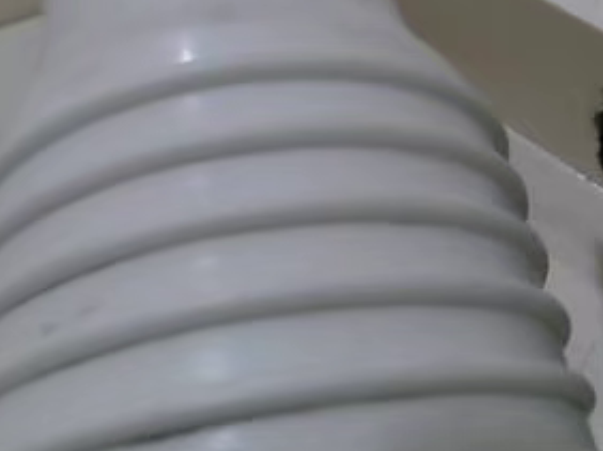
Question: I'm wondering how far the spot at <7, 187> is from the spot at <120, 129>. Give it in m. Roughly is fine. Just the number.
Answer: 0.01

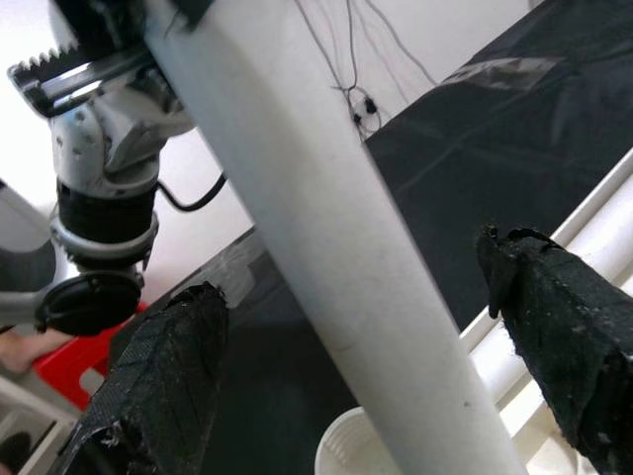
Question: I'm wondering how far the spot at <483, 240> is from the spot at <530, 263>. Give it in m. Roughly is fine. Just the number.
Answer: 0.02

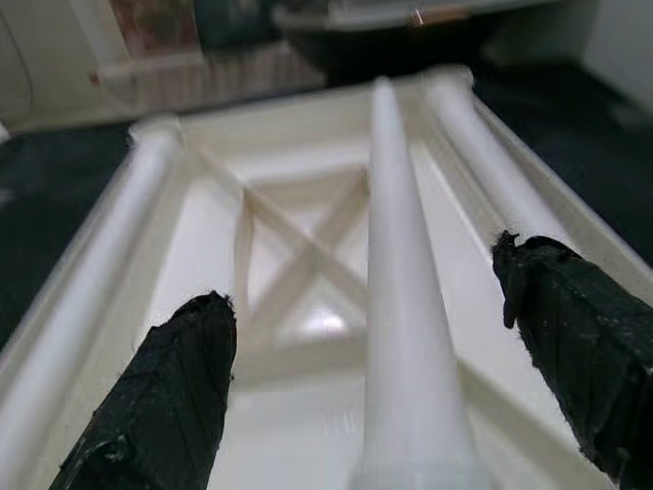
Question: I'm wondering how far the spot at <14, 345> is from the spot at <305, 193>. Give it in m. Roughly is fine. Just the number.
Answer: 0.20

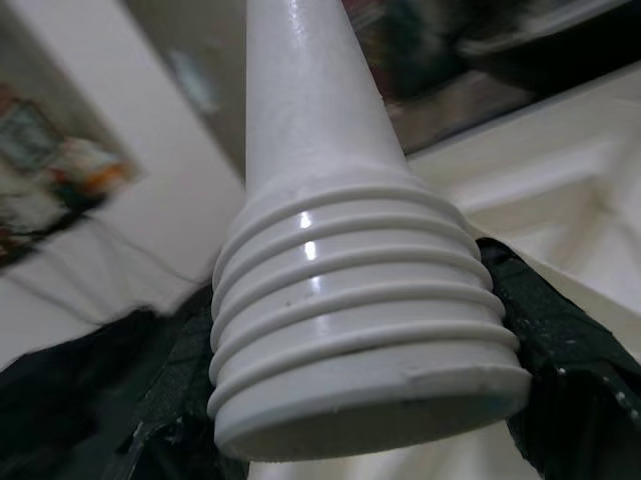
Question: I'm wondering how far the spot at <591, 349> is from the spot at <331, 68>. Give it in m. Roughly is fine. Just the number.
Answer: 0.07

